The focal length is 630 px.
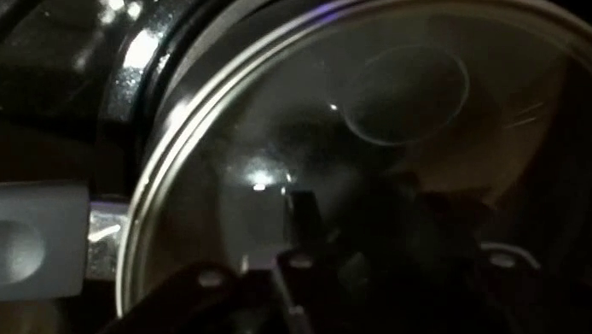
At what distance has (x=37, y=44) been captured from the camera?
0.249 m

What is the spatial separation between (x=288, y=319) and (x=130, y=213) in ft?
0.302

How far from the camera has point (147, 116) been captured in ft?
0.884

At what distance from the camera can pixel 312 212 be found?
15.5 centimetres

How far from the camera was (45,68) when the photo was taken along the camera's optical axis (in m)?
0.253

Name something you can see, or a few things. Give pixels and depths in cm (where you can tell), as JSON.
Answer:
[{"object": "round see-through glass lid", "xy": [504, 64]}, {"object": "glossy black stove", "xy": [0, 143], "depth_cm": 25.9}]

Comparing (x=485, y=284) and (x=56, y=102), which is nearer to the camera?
(x=485, y=284)

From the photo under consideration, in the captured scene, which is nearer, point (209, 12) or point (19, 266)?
point (19, 266)

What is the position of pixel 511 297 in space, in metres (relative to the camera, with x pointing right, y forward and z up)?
(0.039, 0.115, -0.024)

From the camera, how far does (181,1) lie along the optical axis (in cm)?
25.6

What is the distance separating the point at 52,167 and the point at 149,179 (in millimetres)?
104

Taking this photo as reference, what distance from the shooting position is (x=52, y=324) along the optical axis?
29.3 cm

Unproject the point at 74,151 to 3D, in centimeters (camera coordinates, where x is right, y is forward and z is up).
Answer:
(-9.7, 26.8, 0.7)

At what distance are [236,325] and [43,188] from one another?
9.2 cm

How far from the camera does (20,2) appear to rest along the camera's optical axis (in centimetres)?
24.2

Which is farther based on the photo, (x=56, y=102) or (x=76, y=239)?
(x=56, y=102)

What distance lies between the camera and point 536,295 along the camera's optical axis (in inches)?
4.50

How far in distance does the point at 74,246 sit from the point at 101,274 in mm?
14
